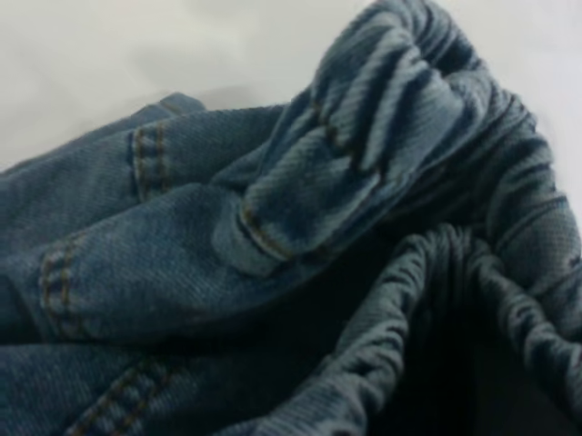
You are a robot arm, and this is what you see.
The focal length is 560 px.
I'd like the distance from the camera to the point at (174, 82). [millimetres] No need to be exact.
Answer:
240 millimeters
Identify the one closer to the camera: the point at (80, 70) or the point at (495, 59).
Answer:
the point at (80, 70)
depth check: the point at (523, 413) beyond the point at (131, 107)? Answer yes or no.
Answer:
no
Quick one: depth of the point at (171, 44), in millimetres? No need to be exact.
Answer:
246 millimeters
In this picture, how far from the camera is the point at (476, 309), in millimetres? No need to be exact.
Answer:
108 millimeters
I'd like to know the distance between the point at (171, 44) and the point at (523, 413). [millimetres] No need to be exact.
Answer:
215 millimeters
